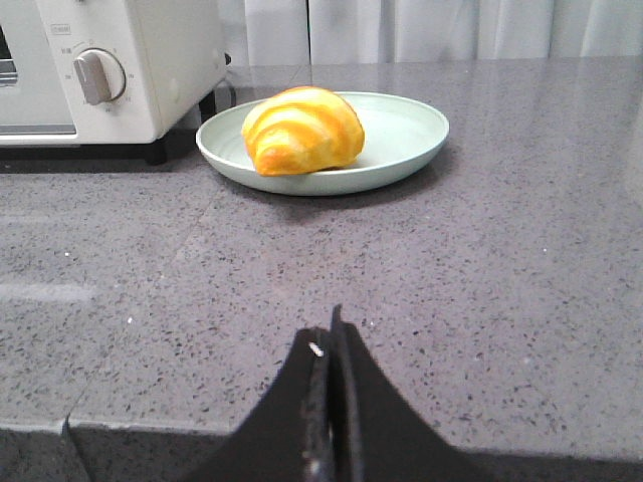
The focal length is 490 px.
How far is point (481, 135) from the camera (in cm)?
43.6
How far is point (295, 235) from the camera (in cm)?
30.1
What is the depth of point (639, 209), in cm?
30.8
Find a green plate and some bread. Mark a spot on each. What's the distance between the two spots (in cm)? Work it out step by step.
Green plate: pixel (402, 141), depth ≈ 40.8 cm
Bread: pixel (302, 132), depth ≈ 29.8 cm
Difference across the image ≈ 8.0 cm
Depth difference = 40.8 - 29.8 = 11.0 cm
Total distance = √(difference across the image² + depth difference²) = √(8.0² + 11.0²) = 13.6 cm
